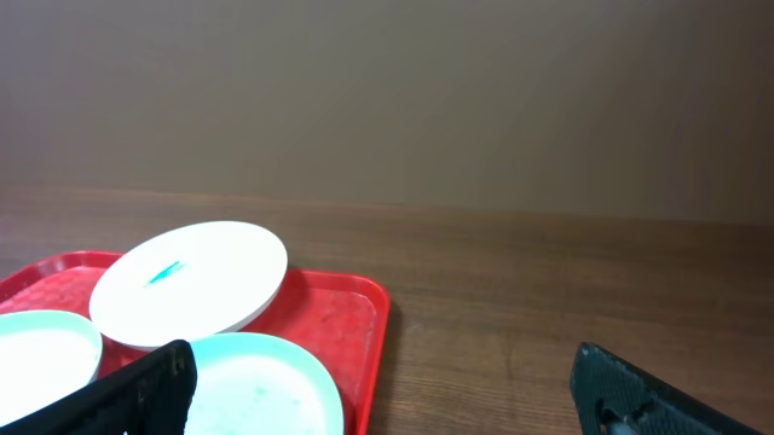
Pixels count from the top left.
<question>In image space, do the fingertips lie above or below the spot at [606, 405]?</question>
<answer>Above</answer>
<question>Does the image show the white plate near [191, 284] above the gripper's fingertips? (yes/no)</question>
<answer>Yes</answer>
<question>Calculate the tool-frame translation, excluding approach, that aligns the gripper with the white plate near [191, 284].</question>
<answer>20.5 centimeters to the left, 16.7 centimeters down</answer>
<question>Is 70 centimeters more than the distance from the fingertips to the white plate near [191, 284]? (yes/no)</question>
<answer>Yes</answer>
